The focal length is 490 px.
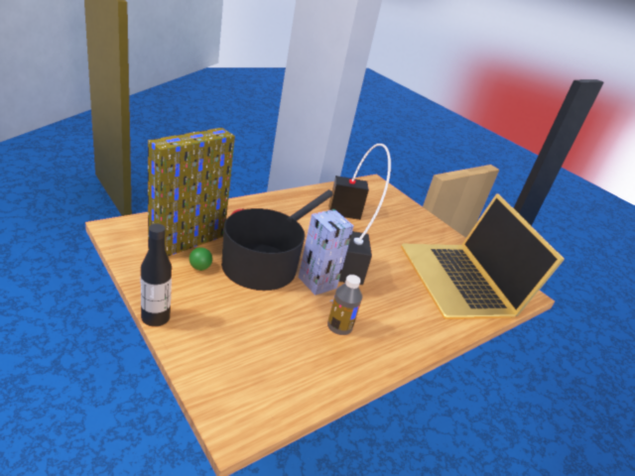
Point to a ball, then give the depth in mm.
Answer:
(200,259), 1187 mm

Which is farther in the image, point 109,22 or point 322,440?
point 109,22

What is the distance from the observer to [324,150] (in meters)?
2.52

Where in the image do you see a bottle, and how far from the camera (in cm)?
[345, 306], 108.1 cm

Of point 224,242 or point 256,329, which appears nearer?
point 256,329

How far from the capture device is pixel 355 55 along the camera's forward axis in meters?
2.28

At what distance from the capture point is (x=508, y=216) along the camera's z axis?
4.571 feet

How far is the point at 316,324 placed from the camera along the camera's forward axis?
44.90 inches

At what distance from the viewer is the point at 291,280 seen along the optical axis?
4.086 ft

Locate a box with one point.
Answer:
(324, 251)

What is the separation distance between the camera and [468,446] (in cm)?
204.4

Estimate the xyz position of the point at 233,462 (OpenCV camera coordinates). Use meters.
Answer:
(-0.140, 0.376, 0.828)

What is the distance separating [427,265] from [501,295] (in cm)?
21.4

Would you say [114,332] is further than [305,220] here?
Yes

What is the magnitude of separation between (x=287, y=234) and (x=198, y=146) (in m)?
0.33

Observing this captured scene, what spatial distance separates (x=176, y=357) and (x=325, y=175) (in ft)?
5.74

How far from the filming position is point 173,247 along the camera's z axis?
1240mm

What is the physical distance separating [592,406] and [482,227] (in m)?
1.48

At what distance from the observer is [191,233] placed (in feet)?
4.14

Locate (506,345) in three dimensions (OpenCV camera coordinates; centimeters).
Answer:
(99.9, 56.9, 261.6)
